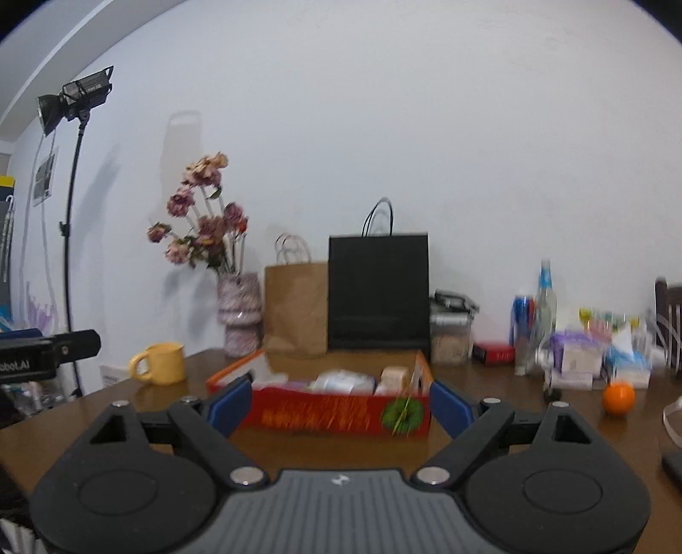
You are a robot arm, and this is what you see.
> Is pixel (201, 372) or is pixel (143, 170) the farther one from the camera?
pixel (143, 170)
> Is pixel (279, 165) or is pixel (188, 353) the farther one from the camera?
pixel (188, 353)
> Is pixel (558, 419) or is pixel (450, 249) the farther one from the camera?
pixel (450, 249)
